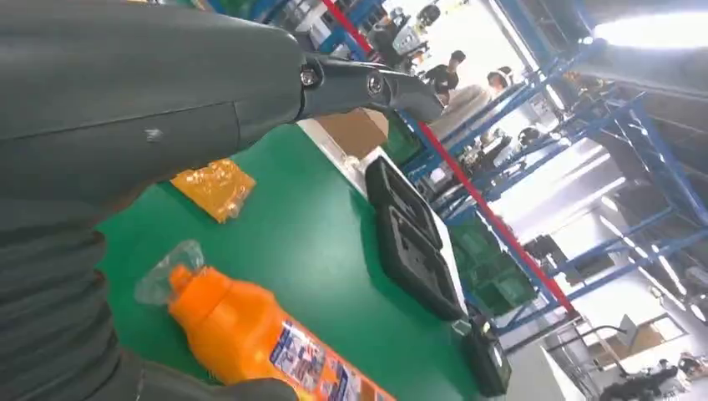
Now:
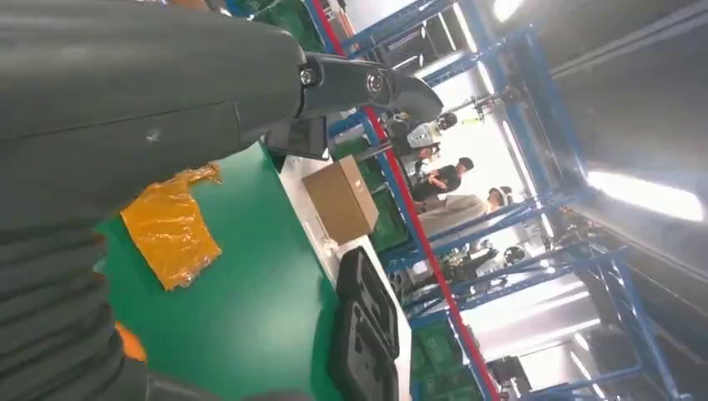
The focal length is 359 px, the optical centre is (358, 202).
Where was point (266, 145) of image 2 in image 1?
hidden
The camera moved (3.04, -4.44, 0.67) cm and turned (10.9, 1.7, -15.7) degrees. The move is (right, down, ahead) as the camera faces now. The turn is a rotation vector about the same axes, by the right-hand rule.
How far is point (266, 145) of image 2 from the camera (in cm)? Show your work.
Match in image 1: hidden, so can't triangulate
Estimated depth ≈ 81.3 cm
